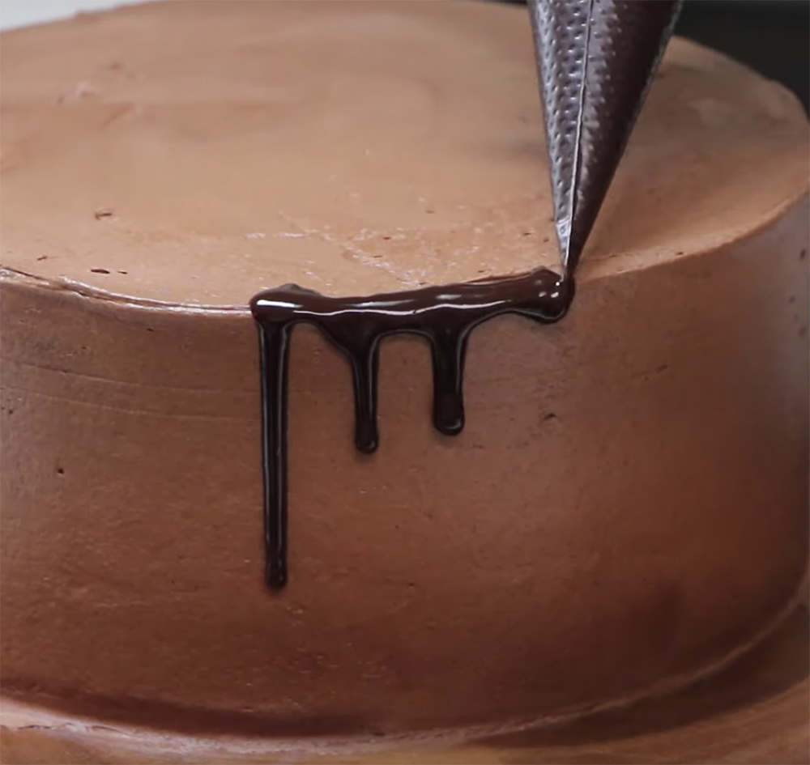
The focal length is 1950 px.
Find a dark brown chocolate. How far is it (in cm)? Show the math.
Position in the image: (362, 356)
Opposite edges: (262, 434), (544, 269)
Span in the image = sqrt((544 - 262)**2 + (434 - 269)**2) = 327 px
True span ~ 7.5 cm
Distance from the camera = focal length * true span / span in the image = 1950 * 7.5 / 327 = 44.7 cm
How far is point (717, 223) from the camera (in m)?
0.483
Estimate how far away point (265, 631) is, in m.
0.472
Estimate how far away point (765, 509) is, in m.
0.517
